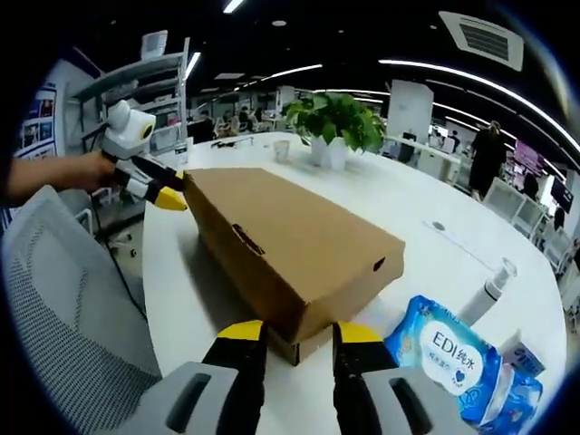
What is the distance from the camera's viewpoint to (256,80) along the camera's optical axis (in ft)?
15.777

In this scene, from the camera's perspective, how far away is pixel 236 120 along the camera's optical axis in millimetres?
5126

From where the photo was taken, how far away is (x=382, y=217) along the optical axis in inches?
16.20

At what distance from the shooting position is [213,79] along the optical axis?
406.1 cm

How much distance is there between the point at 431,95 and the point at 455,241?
19.026ft

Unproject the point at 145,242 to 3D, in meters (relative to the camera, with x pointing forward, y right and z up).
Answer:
(0.296, -0.309, -0.019)

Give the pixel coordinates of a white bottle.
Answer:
[490,290]

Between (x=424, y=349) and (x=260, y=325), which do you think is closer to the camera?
(x=260, y=325)

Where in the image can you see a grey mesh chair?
[62, 298]

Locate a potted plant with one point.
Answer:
(337,123)

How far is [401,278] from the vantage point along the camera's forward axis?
26.2 cm

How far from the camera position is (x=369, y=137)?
22.24 inches

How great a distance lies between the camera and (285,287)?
0.320 ft

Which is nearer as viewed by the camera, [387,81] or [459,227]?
[459,227]

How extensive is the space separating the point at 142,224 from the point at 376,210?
2.298 m

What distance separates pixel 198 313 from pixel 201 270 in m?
0.075

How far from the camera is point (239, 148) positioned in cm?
98.0

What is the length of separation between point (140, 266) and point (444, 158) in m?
3.922

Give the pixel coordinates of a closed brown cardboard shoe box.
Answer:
(290,241)

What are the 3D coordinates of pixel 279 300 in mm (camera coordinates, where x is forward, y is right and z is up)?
(102, -11, -38)

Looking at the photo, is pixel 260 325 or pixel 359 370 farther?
pixel 260 325
